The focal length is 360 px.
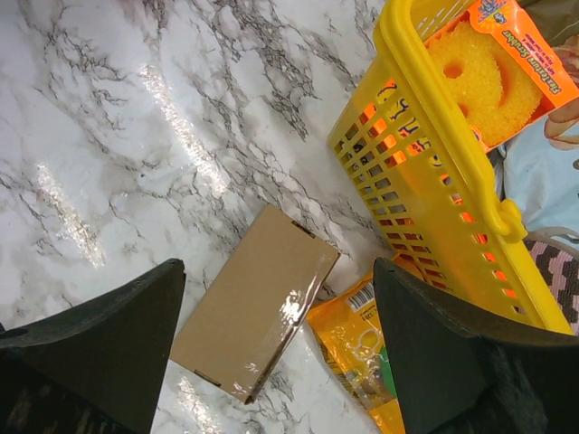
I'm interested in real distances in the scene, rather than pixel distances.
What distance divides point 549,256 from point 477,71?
16.7 centimetres

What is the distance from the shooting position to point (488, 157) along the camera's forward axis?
1.029 ft

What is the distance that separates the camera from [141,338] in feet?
0.35

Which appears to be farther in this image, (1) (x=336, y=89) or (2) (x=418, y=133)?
(1) (x=336, y=89)

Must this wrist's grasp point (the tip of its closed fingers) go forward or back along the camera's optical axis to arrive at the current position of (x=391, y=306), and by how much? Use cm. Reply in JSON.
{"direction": "back", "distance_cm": 2.4}

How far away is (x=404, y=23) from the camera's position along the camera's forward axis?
0.643 ft

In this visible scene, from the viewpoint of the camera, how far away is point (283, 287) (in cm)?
36.3

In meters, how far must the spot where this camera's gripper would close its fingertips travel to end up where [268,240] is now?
0.21

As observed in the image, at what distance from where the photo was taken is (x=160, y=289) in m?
0.12

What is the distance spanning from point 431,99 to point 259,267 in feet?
0.74

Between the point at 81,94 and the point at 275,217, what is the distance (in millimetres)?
251

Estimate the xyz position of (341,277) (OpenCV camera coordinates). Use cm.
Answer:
(6.0, 7.1, 43.3)

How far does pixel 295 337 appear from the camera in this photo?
417mm

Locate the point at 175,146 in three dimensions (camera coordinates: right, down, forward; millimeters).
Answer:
(-131, -81, 400)

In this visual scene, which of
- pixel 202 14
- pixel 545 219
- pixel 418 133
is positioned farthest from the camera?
pixel 202 14

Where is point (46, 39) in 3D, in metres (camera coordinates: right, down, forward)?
(-0.264, -0.193, 0.378)

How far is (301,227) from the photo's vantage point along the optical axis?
0.37 m

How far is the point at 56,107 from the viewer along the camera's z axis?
37.6 cm

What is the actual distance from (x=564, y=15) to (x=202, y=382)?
1.683 feet

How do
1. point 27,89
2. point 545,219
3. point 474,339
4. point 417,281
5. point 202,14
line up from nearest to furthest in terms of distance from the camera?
point 474,339 < point 417,281 < point 545,219 < point 27,89 < point 202,14

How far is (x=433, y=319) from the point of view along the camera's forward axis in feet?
0.28

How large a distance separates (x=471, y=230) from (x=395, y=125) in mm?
95

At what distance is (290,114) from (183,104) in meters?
0.13

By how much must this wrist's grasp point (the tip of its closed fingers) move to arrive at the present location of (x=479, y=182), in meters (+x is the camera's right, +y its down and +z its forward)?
(0.113, -0.041, 0.053)

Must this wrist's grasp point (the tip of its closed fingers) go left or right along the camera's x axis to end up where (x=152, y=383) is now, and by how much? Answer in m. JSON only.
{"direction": "left", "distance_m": 0.040}

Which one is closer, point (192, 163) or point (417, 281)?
point (417, 281)

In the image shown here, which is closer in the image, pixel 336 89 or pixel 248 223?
pixel 248 223
